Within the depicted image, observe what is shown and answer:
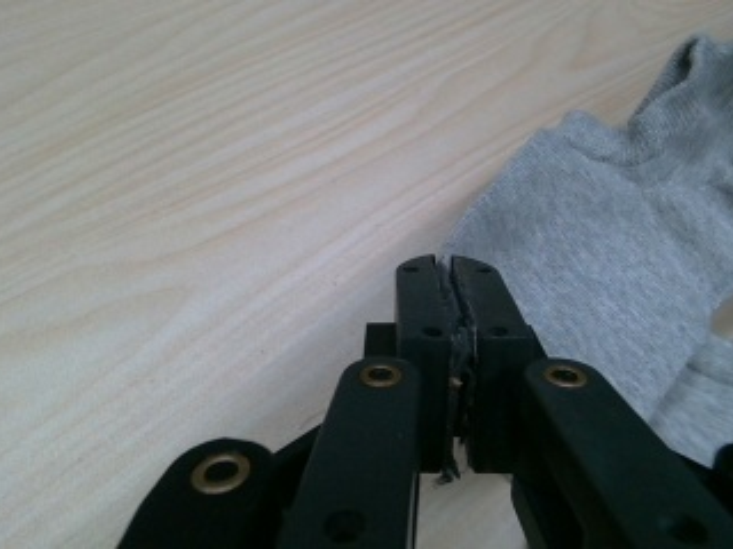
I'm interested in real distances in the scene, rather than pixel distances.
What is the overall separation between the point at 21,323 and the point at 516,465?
0.153 m

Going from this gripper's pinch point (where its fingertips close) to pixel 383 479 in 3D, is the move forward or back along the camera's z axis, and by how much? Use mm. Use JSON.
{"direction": "back", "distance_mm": 58}

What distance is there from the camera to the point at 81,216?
0.179m

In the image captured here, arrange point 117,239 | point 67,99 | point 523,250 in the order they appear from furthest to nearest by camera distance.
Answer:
1. point 67,99
2. point 117,239
3. point 523,250

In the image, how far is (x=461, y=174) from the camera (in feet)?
0.645

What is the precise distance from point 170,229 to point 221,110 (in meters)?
0.060

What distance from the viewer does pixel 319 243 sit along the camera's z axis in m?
0.177

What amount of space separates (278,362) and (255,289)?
2.7cm

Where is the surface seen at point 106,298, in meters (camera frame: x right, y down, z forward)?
(-0.082, 0.008, 0.164)

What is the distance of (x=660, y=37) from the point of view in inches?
9.90

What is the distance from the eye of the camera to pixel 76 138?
0.196 m

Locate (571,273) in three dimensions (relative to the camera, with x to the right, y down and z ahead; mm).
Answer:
(53, 0, 125)

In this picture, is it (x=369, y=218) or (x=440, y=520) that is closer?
(x=440, y=520)

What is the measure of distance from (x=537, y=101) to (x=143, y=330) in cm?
18.6

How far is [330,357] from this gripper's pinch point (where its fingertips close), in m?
0.056

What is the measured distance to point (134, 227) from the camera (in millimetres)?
177

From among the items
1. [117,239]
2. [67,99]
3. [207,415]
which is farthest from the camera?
[67,99]

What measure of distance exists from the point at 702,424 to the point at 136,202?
200 mm

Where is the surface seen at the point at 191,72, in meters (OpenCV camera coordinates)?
(-0.075, -0.087, 0.218)

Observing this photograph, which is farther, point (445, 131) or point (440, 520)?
point (445, 131)

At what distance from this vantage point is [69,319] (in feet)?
0.524

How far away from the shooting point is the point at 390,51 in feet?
0.764

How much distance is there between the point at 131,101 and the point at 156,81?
0.015m

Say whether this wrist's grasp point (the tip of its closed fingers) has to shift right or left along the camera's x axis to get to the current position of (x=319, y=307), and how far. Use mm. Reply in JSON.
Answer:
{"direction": "left", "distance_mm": 33}

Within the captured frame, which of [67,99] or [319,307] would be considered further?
[67,99]

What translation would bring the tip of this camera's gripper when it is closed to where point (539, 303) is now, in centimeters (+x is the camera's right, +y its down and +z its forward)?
(2.6, 0.0, 1.0)

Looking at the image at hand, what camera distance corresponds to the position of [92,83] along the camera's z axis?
0.211 metres
